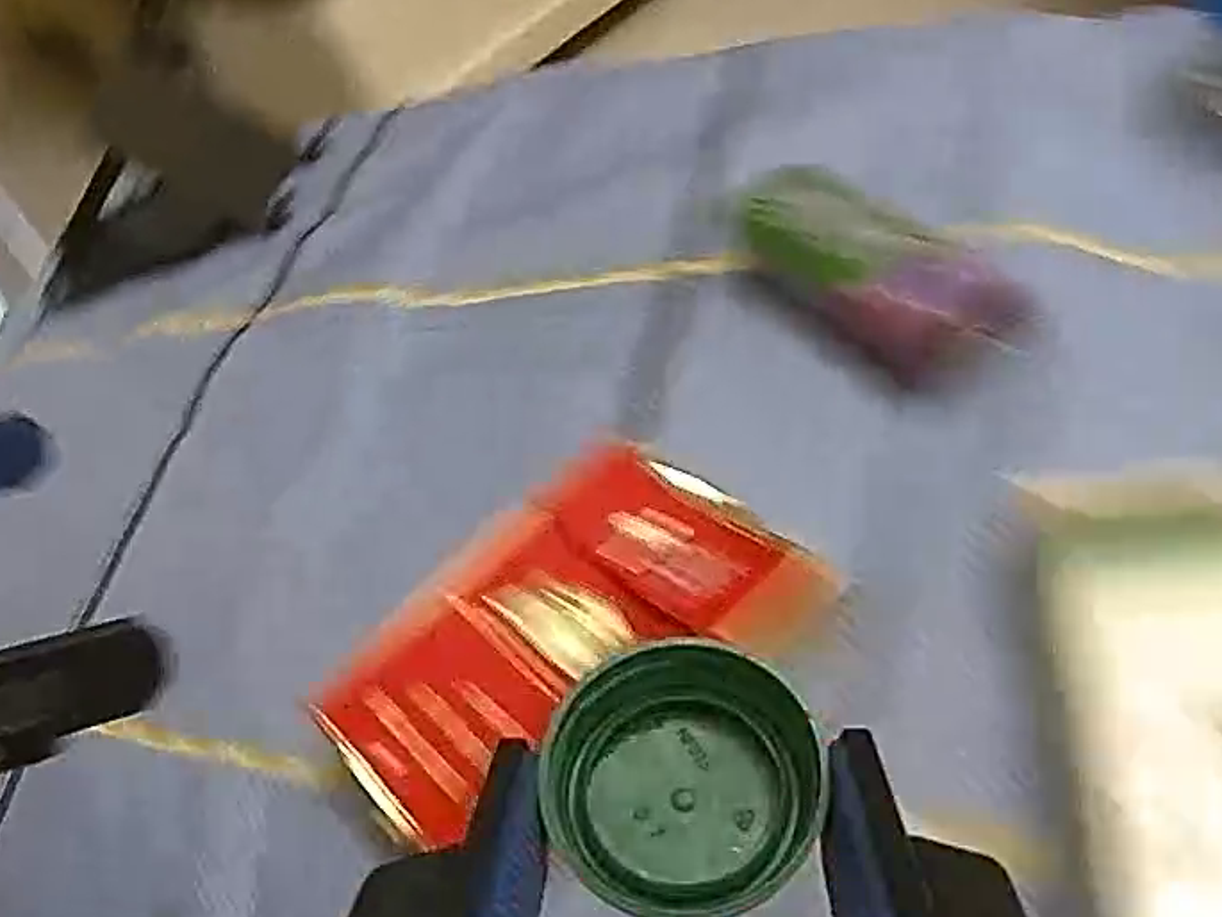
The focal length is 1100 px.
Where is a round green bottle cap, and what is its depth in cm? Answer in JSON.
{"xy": [680, 796], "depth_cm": 11.4}
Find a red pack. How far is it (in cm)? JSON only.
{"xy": [561, 627], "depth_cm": 21.8}
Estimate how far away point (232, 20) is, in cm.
136.9
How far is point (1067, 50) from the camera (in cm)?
31.5
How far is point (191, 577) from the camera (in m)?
0.290
